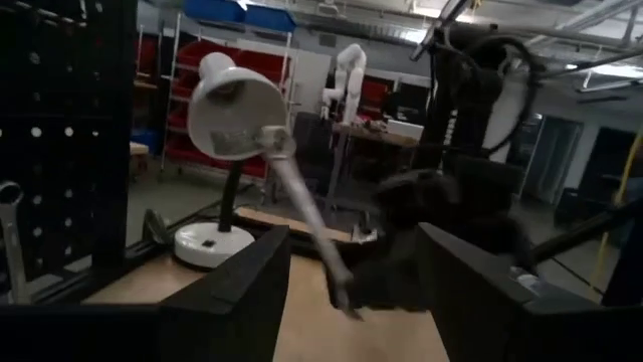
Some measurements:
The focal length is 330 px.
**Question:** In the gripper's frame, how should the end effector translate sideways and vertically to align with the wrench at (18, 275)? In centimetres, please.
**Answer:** left by 28 centimetres, down by 12 centimetres

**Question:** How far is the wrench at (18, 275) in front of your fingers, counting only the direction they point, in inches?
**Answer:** 6 inches

